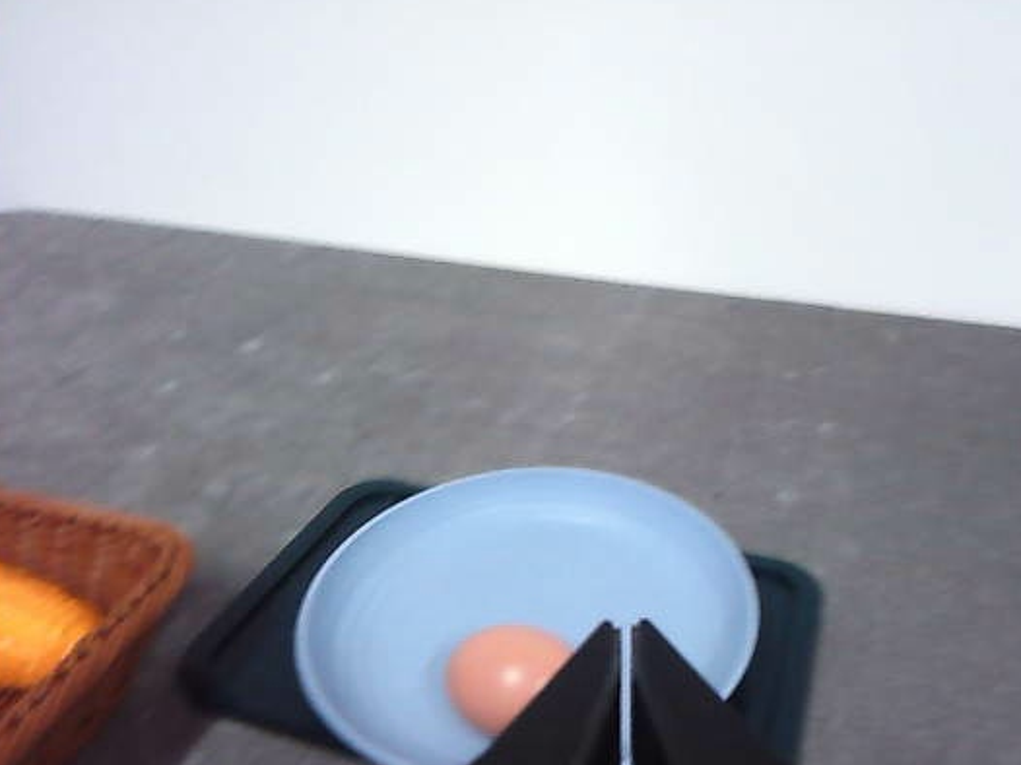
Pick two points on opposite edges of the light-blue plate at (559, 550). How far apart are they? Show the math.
True size ≈ 19.9 cm
Edge pixels: (299, 677), (733, 544)
Size in pixels = √((733 − 299)² + (677 − 544)²) = 454 px
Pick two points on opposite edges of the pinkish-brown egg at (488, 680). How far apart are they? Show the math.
True size ≈ 4.4 cm
Edge pixels: (460, 710), (537, 628)
Size in pixels = √((537 − 460)² + (710 − 628)²) = 112 px
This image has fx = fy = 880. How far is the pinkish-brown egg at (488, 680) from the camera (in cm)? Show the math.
Depth = focal length × true size / size in pixels = 880 × 4.4 / 112 = 34.6 cm
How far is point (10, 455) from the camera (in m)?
0.526
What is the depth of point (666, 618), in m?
0.410
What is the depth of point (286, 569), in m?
0.436
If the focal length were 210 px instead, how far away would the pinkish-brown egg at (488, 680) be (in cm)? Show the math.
Depth = focal length × true size / size in pixels = 210 × 4.4 / 112 = 8.3 cm
